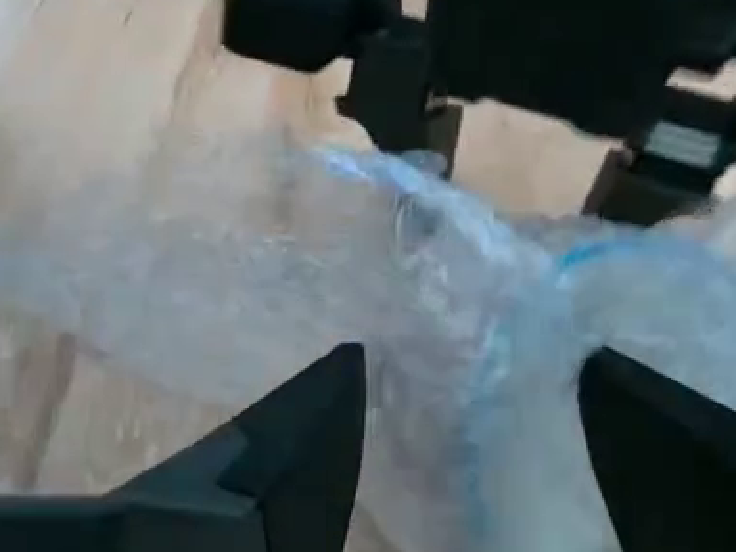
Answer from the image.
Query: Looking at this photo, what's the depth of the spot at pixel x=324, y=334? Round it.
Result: 23cm
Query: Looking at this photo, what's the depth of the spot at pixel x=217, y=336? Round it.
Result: 24cm
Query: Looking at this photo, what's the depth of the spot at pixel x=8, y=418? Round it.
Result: 23cm
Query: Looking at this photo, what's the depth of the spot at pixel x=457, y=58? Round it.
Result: 15cm
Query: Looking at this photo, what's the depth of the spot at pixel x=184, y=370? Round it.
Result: 23cm
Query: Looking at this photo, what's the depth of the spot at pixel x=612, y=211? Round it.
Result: 18cm
